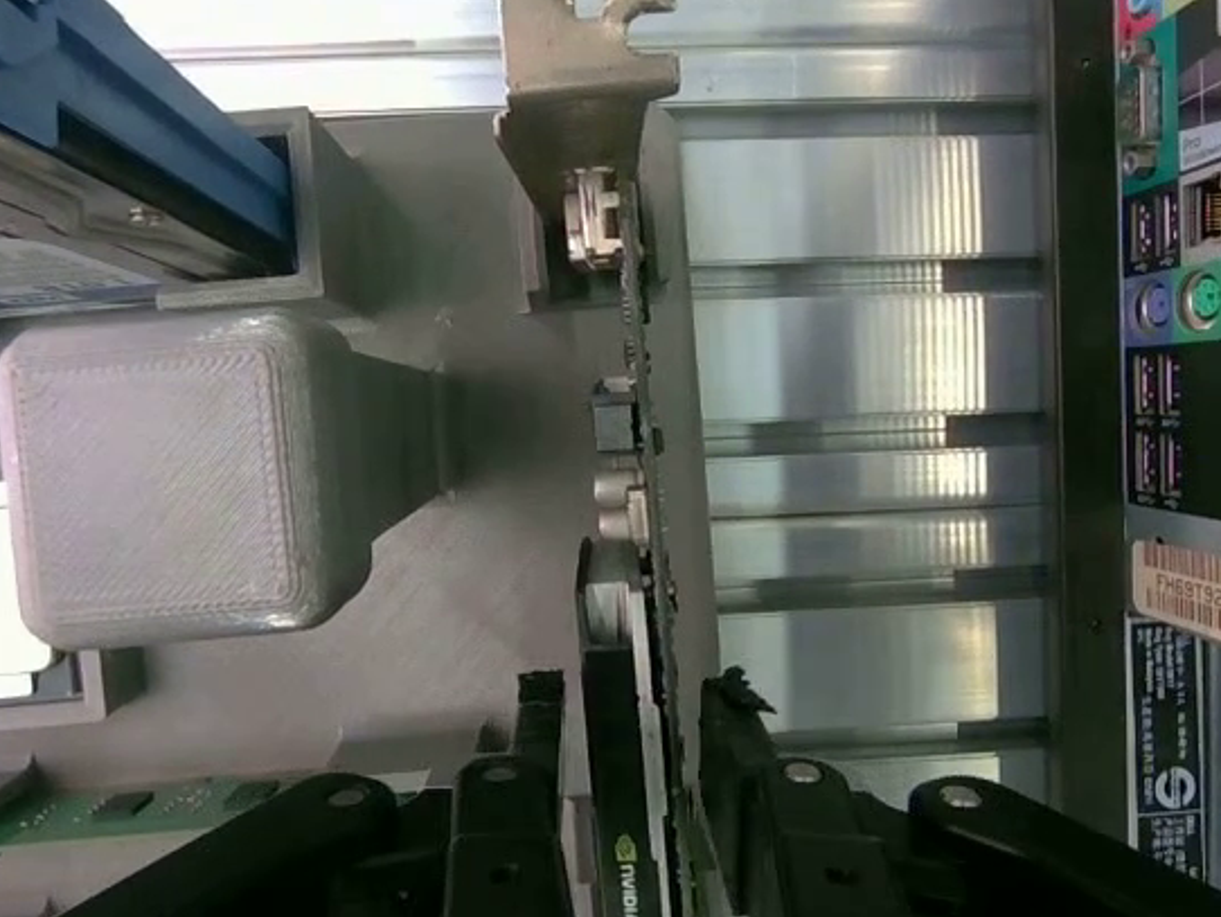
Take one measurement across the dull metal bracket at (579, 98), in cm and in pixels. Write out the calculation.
Real size ~ 1.8 cm
Edge pixels: (508, 102), (672, 93)
Size in pixels = sqrt((672 - 508)**2 + (102 - 93)**2) = 164 px
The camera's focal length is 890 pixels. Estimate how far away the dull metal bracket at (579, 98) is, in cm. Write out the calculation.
Distance from the camera = focal length * real size / size in pixels = 890 * 1.8 / 164 = 9.8 cm
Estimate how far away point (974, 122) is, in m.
0.22
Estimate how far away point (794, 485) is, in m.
0.23
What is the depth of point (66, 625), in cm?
7.4
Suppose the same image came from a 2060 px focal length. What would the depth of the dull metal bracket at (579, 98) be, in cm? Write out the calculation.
Distance from the camera = focal length * real size / size in pixels = 2060 * 1.8 / 164 = 22.6 cm
